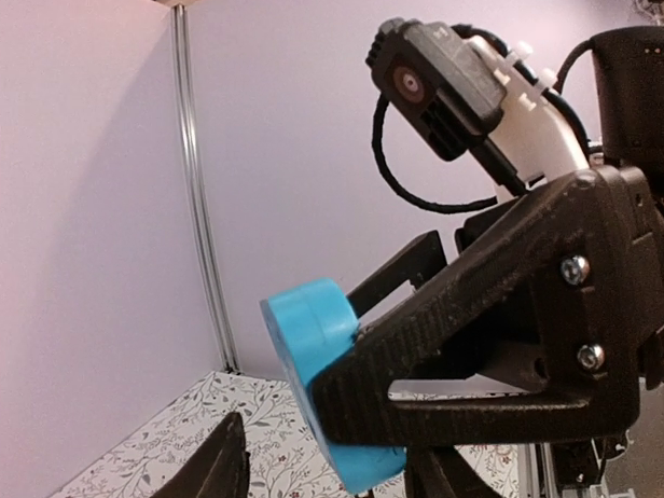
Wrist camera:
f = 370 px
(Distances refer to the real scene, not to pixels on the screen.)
Judging from the image, how far is pixel (162,156) from pixel (438,105)? Roughly 783mm
How far is pixel (113,456) from me, looking through this camera? Roughly 537mm
Find the depth of pixel (162,156). Roughly 753mm
